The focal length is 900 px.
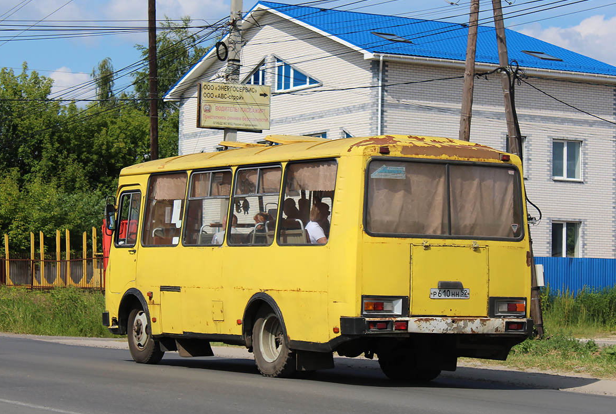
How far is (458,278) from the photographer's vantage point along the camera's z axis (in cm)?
1018

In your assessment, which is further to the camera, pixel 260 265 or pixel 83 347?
pixel 83 347

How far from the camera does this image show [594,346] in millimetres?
15193

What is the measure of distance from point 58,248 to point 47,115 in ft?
95.4

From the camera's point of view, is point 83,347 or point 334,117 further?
point 334,117

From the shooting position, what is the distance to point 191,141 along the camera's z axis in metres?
37.3

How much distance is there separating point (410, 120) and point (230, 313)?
1824 cm

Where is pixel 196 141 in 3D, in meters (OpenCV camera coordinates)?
(-4.58, -2.68, 37.02)

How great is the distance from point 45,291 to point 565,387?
24875 millimetres

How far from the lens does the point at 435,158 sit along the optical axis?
411 inches

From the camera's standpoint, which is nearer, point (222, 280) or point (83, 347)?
point (222, 280)

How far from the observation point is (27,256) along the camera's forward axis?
131 feet

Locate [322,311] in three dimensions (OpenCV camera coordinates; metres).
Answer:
(0.16, 1.16, 10.09)

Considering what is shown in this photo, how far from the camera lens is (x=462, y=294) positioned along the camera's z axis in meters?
10.2

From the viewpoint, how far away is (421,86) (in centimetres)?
2902

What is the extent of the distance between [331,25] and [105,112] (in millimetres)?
34829

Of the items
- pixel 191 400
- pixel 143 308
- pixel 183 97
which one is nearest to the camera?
pixel 191 400

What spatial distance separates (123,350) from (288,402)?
33.8 feet

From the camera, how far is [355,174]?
32.9ft

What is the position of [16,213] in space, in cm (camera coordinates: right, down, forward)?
(-1427, 31, 4413)

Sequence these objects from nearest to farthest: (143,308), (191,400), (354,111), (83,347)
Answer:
(191,400), (143,308), (83,347), (354,111)

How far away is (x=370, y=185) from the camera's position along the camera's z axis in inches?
396

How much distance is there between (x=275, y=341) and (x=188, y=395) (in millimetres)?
2221
